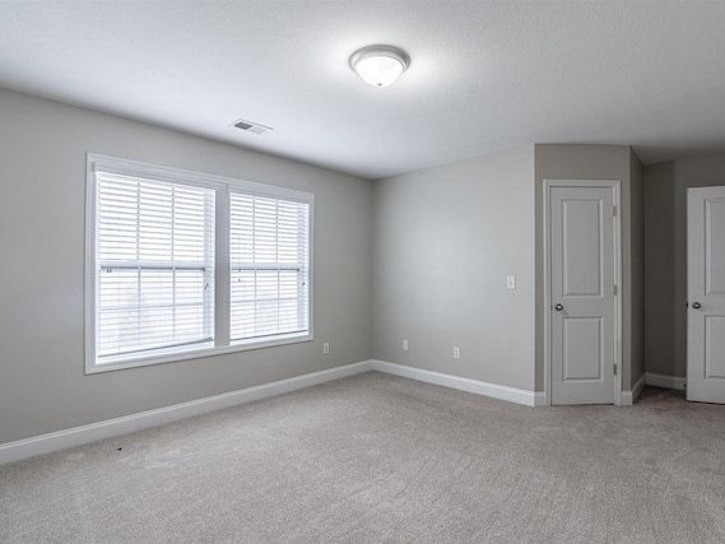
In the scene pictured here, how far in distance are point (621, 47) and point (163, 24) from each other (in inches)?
97.4

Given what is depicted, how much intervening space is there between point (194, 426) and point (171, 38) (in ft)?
9.47

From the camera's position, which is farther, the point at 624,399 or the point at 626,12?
the point at 624,399

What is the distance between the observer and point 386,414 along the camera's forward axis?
365 centimetres

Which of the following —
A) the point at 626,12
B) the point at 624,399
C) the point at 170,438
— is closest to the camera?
the point at 626,12

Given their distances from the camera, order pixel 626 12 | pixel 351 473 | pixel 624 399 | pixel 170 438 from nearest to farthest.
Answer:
pixel 626 12
pixel 351 473
pixel 170 438
pixel 624 399

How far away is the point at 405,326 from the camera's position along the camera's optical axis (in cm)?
505

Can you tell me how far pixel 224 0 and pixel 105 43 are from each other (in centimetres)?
86

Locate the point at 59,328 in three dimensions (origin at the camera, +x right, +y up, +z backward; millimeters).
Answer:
(-2229, -412, -2944)

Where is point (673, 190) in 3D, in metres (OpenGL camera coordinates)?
(3.53, 0.93, -4.47)

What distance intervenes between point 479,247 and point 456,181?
0.81 m

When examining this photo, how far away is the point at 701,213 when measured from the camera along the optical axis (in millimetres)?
3965

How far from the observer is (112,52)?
230 centimetres

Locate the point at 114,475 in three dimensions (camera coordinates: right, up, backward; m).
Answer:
(-1.59, -1.31, -2.56)

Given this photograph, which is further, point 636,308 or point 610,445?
point 636,308

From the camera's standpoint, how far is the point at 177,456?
282 cm

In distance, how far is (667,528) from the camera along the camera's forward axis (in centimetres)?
199

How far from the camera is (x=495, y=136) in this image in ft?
12.1

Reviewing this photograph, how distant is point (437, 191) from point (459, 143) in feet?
2.88

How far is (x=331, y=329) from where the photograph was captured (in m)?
4.92

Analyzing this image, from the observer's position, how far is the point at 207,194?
381 cm

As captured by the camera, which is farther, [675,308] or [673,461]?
[675,308]

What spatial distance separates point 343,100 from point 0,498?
3.27 metres
